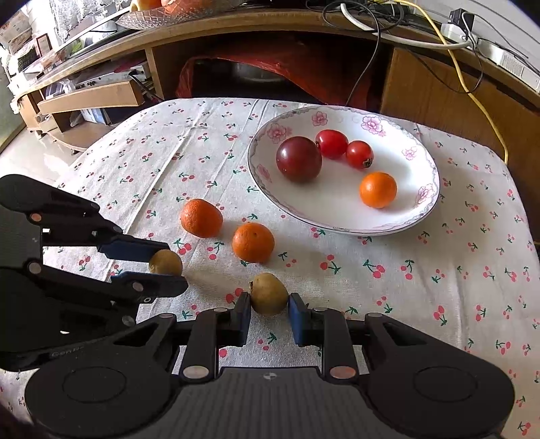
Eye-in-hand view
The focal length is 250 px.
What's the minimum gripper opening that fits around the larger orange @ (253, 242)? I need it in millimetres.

31 millimetres

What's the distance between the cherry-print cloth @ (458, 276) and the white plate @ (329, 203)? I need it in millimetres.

134 millimetres

